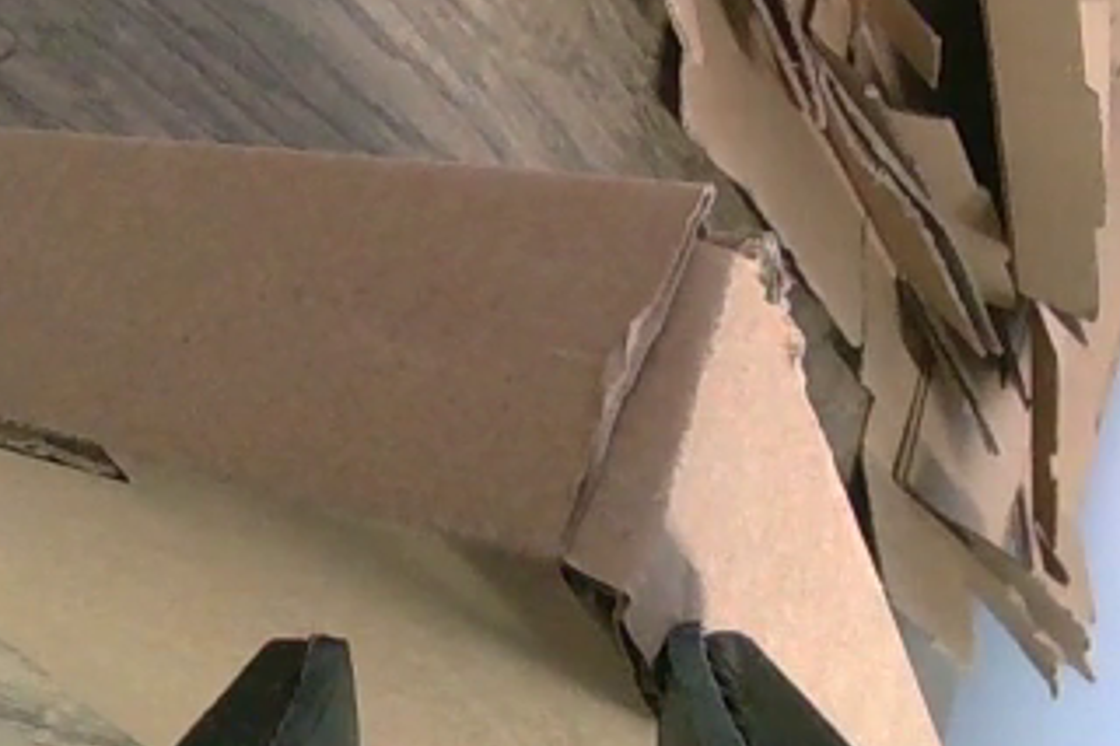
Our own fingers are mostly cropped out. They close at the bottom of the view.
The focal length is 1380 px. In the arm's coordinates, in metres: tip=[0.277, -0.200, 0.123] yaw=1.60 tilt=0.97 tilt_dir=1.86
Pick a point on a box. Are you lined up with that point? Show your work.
Box: pixel (183, 404)
Spot straight below the gripper: (268, 620)
Error right in the image ≈ -0.004 m
Error up in the image ≈ 0.018 m
Image right, in the arm's axes = (cos(yaw), sin(yaw)) = (cos(1.60), sin(1.60)) = (-0.029, 1.000)
Image up, in the arm's axes = (-sin(yaw), cos(yaw)) = (-1.000, -0.029)
Move = error right · image right + error up · image up = -0.004 · (-0.029, 1.000) + 0.018 · (-1.000, -0.029) = (-0.018, -0.005) m
Target = tip + move = (0.277, -0.200) + (-0.018, -0.005) = (0.259, -0.205) m
Distance to move = √((-0.018)² + (-0.005)²) = 0.019 m
Lined up (within 0.02 m)? 0.019 < 0.02, so yes
